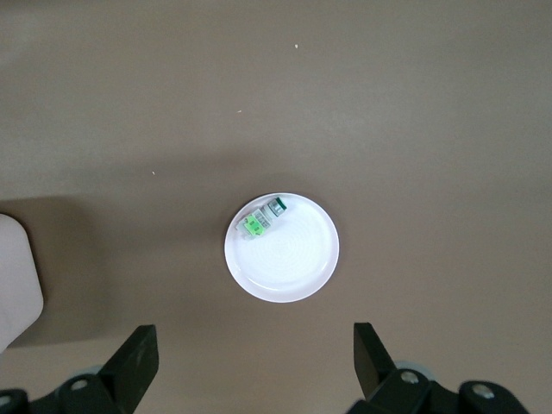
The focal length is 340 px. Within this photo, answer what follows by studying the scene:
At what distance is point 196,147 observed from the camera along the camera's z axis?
0.523 m

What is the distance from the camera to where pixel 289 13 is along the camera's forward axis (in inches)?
19.23

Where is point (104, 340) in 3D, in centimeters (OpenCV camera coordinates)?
(-30.6, 23.3, 58.5)

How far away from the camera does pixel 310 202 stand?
20.73 inches

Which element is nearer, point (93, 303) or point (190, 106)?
point (190, 106)

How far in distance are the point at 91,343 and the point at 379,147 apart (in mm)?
596

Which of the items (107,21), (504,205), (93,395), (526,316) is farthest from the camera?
(526,316)

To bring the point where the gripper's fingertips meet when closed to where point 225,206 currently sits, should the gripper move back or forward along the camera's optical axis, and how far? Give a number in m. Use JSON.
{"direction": "forward", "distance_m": 0.378}

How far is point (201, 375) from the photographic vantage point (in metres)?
0.600

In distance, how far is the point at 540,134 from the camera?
1.717 feet

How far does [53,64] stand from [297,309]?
0.547m

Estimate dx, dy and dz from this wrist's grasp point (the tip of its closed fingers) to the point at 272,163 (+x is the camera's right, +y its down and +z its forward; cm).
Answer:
(0.3, -13.1, 36.6)

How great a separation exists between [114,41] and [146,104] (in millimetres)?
100

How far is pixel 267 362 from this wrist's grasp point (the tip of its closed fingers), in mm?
483

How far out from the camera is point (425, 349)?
1.948ft

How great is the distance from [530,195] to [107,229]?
2.285 feet

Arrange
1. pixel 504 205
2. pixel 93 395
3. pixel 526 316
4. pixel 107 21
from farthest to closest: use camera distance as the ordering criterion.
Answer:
pixel 526 316
pixel 504 205
pixel 107 21
pixel 93 395

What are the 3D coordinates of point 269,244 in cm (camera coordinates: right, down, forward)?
(-1.4, 6.0, 55.3)

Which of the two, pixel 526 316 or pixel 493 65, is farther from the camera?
pixel 526 316

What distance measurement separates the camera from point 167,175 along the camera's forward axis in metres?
0.531

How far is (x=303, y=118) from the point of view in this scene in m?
0.517

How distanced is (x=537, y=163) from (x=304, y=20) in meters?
0.434

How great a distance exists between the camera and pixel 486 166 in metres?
0.533

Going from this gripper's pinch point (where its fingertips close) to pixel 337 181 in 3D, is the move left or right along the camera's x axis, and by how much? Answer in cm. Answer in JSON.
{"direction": "right", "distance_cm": 10.7}

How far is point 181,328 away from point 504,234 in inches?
22.56

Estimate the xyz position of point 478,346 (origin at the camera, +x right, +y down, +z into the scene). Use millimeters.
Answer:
(360, 248, 593)

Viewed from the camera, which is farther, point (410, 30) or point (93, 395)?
point (410, 30)
